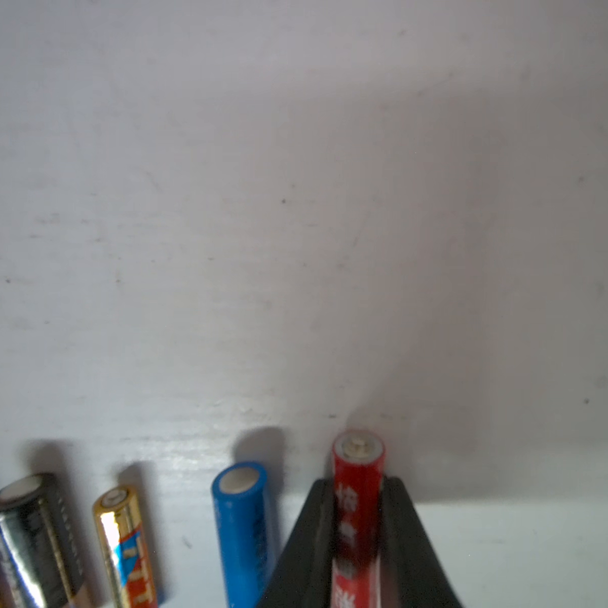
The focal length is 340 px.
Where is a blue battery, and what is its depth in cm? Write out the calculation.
Pixel: (242, 480)
Edges: (218, 535), (266, 534)
Apparent size = sqrt((266 - 218)^2 + (535 - 534)^2) = 48 px
Actual size ≈ 1.2 cm
Depth = focal length * actual size / apparent size = 340 * 1.2 / 48 = 8.5 cm
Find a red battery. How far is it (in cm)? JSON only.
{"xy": [357, 448], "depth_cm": 8.5}
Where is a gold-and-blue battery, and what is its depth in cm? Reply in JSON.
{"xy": [117, 516], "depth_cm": 8.8}
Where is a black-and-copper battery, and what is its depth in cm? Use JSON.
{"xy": [33, 539], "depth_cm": 8.6}
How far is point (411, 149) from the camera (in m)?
0.08
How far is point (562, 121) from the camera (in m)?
0.07
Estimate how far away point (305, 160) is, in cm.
7.7
